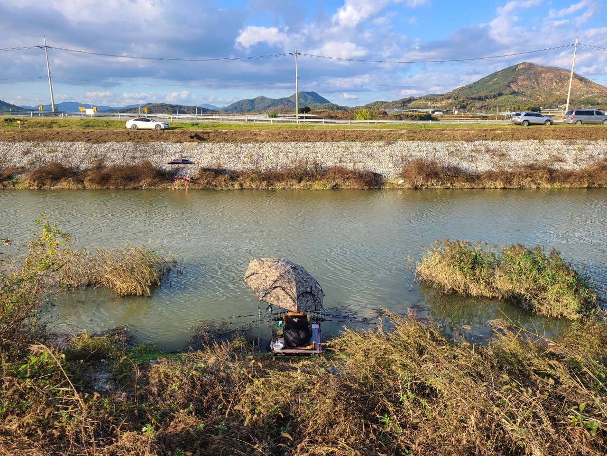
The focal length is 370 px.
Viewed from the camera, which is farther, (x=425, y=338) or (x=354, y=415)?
(x=425, y=338)

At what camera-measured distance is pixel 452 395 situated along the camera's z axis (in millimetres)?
5848

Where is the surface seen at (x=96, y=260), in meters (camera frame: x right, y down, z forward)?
(-8.00, 1.24, 14.33)

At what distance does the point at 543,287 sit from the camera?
12.9 m

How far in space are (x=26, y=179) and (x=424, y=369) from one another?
38448 millimetres

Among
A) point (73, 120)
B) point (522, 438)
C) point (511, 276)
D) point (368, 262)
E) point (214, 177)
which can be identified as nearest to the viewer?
point (522, 438)

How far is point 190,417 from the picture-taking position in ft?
18.9

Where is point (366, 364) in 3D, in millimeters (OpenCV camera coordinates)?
(1227, 2632, 7188)

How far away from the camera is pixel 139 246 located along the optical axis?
17391 millimetres

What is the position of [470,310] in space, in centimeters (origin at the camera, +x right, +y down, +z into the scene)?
(593, 292, 1319)

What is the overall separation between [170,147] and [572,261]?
120ft

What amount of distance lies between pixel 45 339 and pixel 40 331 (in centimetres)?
70

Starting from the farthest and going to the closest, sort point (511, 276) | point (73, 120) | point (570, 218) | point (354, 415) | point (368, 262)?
point (73, 120)
point (570, 218)
point (368, 262)
point (511, 276)
point (354, 415)

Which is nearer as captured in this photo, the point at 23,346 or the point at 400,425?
the point at 400,425

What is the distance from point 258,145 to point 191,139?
7.80m

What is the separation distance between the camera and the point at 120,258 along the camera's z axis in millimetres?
14297

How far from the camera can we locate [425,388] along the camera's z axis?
22.0 feet

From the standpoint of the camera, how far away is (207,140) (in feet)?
139

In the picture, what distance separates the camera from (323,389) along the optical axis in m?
6.27

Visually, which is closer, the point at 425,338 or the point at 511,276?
the point at 425,338

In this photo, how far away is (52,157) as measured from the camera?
37.0 metres

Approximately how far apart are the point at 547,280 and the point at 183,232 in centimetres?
1734

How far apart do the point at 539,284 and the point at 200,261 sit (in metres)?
13.5
